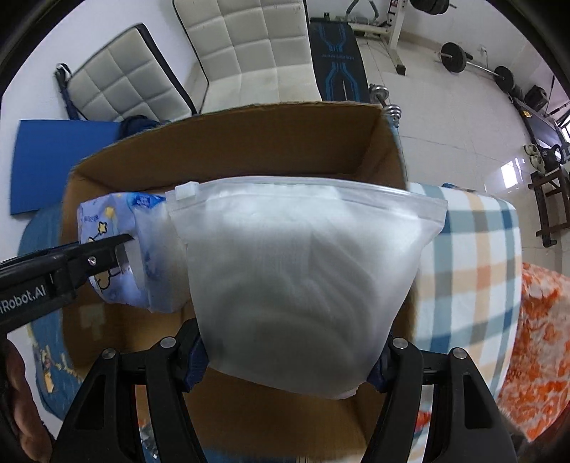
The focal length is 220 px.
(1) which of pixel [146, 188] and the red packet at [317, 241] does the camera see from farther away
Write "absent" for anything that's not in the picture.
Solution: absent
